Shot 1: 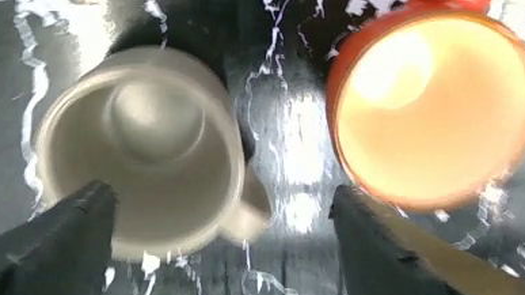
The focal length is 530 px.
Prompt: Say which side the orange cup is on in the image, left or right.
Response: Right.

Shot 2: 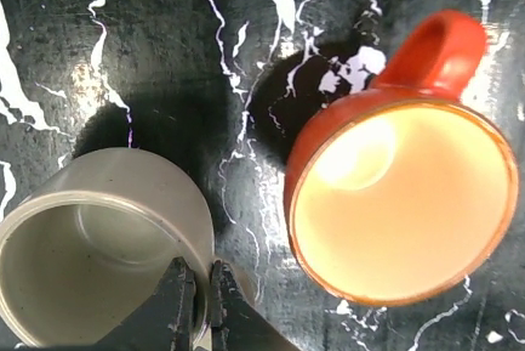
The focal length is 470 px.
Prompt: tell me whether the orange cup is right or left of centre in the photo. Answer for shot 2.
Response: Right.

